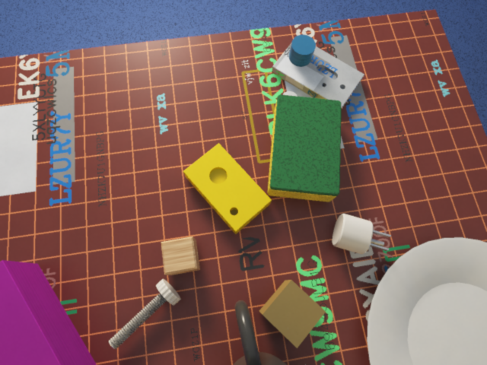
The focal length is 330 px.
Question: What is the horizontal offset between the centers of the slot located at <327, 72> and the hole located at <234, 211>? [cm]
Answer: 18.9

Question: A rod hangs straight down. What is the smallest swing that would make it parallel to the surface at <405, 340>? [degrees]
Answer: 69

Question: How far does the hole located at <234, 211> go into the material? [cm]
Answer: 1.0

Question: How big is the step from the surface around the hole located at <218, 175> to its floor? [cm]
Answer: 0.5

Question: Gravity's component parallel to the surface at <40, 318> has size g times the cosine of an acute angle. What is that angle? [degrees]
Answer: 0

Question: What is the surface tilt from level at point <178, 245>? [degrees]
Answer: 0

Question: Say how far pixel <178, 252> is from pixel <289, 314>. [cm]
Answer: 10.7

